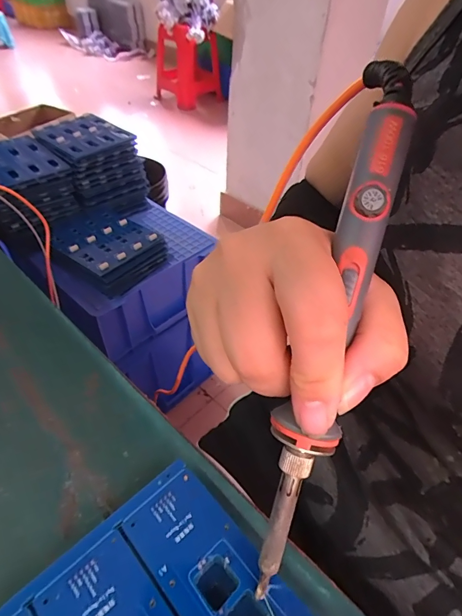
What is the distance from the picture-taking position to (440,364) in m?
0.15

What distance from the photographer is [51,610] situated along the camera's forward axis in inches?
5.77

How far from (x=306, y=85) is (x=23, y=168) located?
1.00 m

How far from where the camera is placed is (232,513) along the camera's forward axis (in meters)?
0.19

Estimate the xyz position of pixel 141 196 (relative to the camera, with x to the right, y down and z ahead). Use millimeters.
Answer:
(-229, -286, 961)

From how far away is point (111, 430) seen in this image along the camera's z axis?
215mm

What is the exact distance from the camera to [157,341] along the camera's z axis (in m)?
0.90

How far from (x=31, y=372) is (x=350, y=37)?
59.74 inches

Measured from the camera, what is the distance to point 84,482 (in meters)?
0.20

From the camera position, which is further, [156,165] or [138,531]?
[156,165]

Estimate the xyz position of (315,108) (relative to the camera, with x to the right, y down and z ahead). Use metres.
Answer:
(0.313, -0.744, 1.392)

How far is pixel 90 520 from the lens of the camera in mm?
186

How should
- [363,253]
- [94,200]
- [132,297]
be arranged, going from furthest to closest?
[94,200], [132,297], [363,253]

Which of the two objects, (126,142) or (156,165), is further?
(156,165)

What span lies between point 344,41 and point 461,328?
4.877 ft

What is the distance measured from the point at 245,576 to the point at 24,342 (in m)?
0.20

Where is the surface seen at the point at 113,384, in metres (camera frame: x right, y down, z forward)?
(-0.073, 0.048, 0.234)

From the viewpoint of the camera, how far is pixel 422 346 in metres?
0.15

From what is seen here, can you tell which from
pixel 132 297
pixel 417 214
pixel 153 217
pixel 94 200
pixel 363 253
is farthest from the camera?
pixel 153 217

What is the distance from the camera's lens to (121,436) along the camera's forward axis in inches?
8.40

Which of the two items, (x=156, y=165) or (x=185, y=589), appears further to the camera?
(x=156, y=165)

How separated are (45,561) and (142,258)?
628 mm

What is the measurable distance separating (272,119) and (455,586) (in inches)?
58.37
